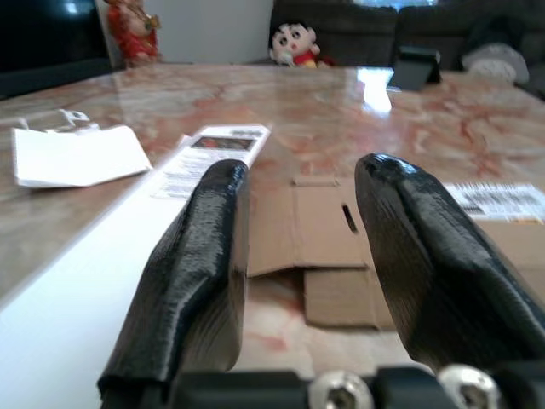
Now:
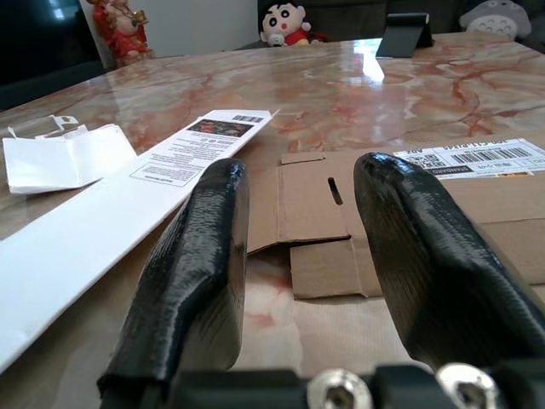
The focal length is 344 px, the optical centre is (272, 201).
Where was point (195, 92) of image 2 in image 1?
[207, 102]
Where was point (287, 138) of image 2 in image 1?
[299, 159]
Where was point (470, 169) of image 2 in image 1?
[482, 212]
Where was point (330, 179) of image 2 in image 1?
[345, 206]
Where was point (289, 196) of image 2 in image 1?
[304, 219]
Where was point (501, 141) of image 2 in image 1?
[511, 186]
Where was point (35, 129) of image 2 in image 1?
[44, 122]
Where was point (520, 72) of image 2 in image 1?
[524, 118]
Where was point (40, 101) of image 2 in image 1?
[48, 93]
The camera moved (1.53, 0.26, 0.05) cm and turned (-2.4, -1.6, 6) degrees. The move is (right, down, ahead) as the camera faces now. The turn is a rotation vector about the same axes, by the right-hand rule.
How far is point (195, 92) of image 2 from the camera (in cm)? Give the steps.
Same point in image 1: (207, 102)
Lens distortion: small
Without the rotation = (207, 102) rotated by (2.4, 1.6, -6) degrees = (205, 94)
Shift in x = 205 - 195 = 10 px
Pixels from centre = 205 - 272 = -67 px
Depth = (focal length × move right - pixels from centre × move ahead) / shift = (344 × 1.53 - (-67) × 0.05) / 10 = (526.32 - (-3.35)) / 10 = 529.67 / 10 = 53.0 cm
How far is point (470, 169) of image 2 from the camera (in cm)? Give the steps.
Same point in image 1: (482, 212)
Lens distortion: small
Without the rotation = (482, 212) rotated by (2.4, 1.6, -6) degrees = (495, 175)
Shift in x = 495 - 470 = 25 px
Pixels from centre = 495 - 272 = 223 px
Depth = (focal length × move right - pixels from centre × move ahead) / shift = (344 × 1.53 - 223 × 0.05) / 25 = (526.32 - 11.15) / 25 = 515.17 / 25 = 20.6 cm
